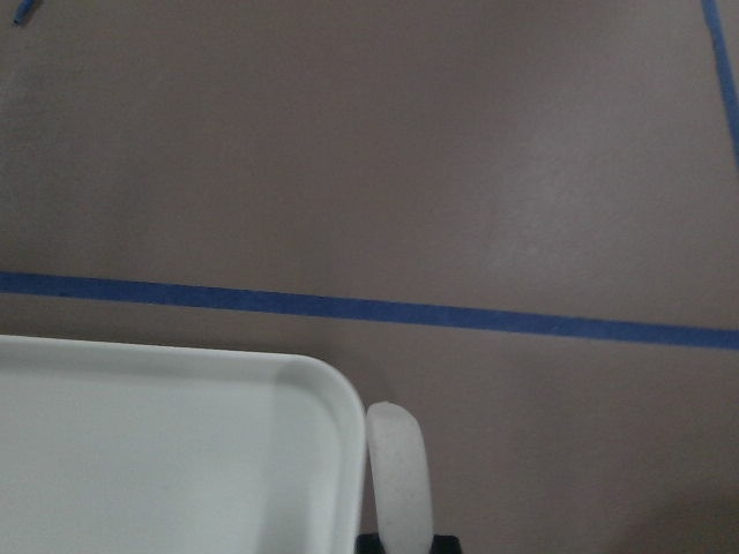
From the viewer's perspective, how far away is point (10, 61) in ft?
0.916

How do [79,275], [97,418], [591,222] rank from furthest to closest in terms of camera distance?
[591,222], [79,275], [97,418]

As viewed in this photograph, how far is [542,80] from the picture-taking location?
29.9cm

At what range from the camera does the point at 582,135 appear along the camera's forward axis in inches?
11.36

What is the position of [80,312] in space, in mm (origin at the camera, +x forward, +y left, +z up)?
(237, 128, -14)

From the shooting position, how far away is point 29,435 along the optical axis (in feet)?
0.709

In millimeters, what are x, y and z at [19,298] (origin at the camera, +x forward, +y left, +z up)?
(237, 155, -8)

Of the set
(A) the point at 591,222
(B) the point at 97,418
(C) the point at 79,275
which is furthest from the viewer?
(A) the point at 591,222

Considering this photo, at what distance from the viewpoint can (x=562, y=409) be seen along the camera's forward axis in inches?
9.36

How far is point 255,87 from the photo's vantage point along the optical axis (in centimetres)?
28.4

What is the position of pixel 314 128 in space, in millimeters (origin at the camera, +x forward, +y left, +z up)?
(278, 29, 78)

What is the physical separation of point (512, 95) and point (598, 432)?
18.0 centimetres

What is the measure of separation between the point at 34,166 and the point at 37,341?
0.305 feet

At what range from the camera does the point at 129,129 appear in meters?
0.270

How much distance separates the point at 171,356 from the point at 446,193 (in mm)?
150

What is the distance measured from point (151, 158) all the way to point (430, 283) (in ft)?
0.491

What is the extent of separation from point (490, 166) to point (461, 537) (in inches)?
6.91

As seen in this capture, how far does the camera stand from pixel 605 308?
255 mm

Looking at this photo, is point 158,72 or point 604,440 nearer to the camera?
point 604,440

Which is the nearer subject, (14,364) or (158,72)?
(14,364)

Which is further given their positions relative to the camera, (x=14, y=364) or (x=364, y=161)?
(x=364, y=161)

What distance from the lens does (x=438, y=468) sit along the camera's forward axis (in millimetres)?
226

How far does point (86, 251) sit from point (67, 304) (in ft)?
0.085
